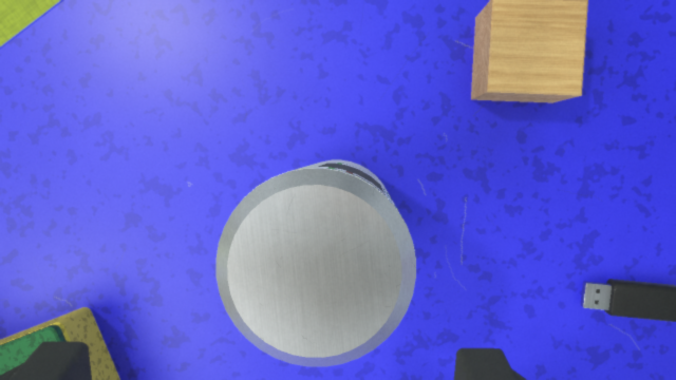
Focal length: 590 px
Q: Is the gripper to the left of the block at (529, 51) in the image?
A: yes
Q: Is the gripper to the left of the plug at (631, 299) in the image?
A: yes
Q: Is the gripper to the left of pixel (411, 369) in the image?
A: yes
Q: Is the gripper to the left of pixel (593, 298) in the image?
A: yes
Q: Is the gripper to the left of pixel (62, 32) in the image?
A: no
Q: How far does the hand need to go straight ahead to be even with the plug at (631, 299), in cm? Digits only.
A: 14.8
